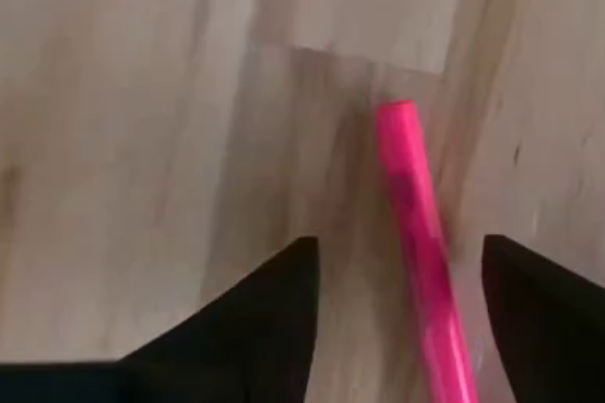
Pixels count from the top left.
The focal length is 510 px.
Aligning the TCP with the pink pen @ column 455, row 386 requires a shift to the right.
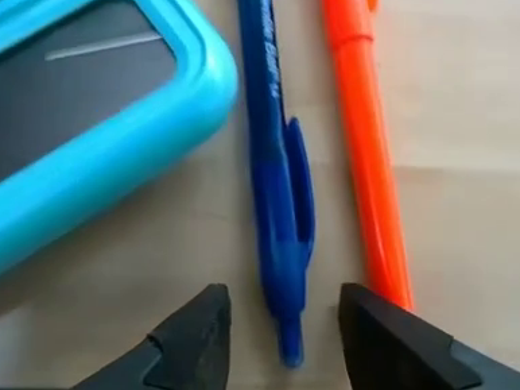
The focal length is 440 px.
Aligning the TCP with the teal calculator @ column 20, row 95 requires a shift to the left.
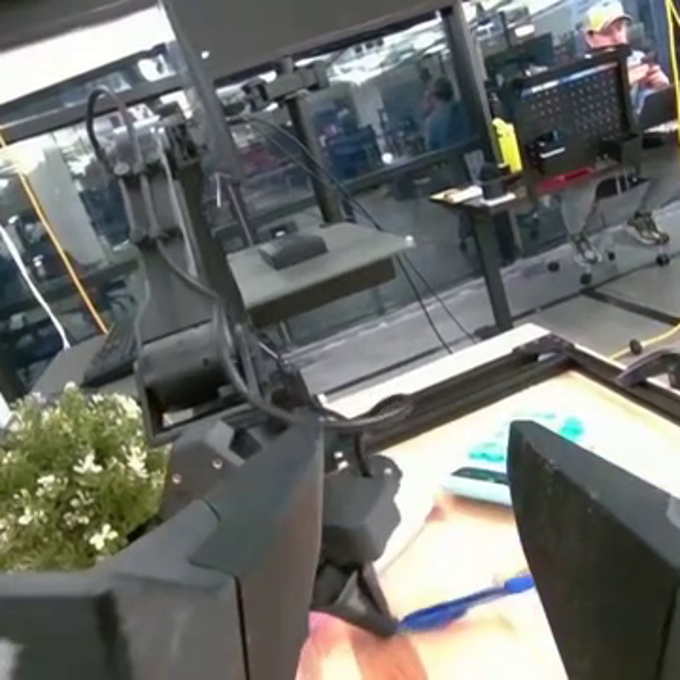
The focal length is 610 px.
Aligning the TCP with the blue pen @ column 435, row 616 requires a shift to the right.
